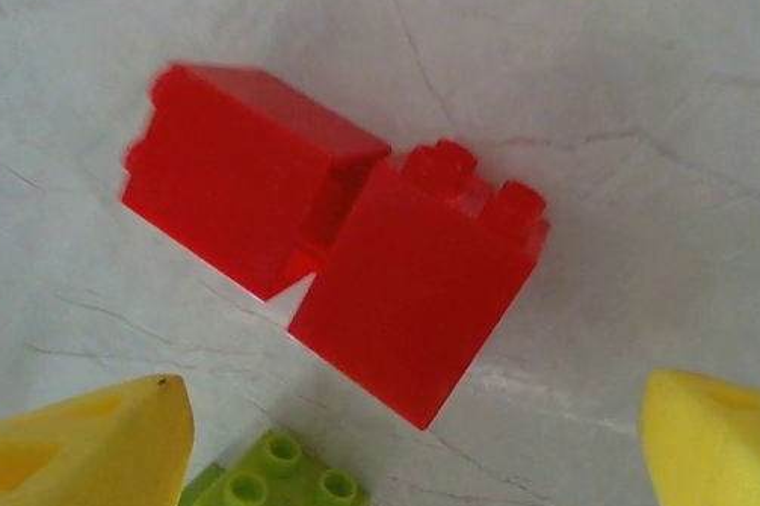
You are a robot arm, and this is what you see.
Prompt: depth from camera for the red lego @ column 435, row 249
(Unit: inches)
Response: The red lego @ column 435, row 249 sits 3.9 in from the camera.

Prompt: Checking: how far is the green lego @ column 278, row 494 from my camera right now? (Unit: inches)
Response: In this image, the depth of the green lego @ column 278, row 494 is roughly 5.3 in.

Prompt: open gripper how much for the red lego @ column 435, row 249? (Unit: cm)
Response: A grasp on the red lego @ column 435, row 249 requires a jaw opening of about 3.1 cm.

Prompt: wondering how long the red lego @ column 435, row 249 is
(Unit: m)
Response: The longest measurement of the red lego @ column 435, row 249 is around 0.046 m.

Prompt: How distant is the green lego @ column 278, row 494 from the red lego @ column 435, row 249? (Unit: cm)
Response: The Euclidean distance from the red lego @ column 435, row 249 to the green lego @ column 278, row 494 measures 7.8 cm.

